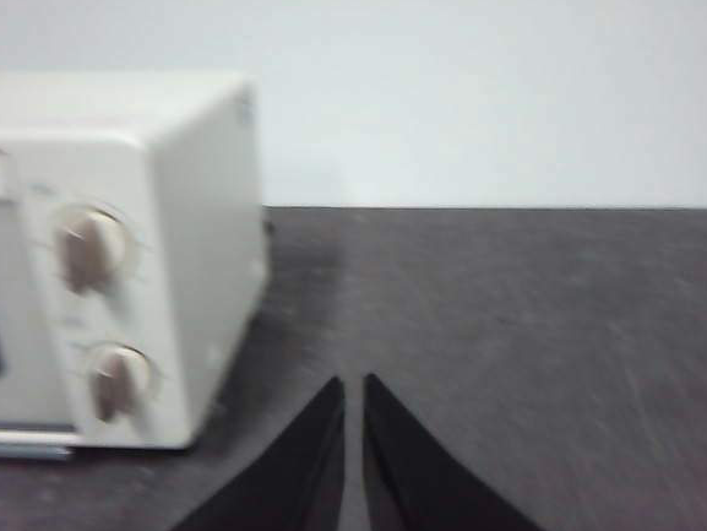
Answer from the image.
[INFO] point (x=58, y=428) compared to point (x=663, y=394), nearer: Point (x=58, y=428)
[INFO] point (x=537, y=23) compared to point (x=188, y=161), nearer: Point (x=188, y=161)
[INFO] point (x=434, y=79) compared to point (x=61, y=361), nearer: Point (x=61, y=361)
[INFO] Distance (point (x=61, y=361), point (x=58, y=428)): 50 mm
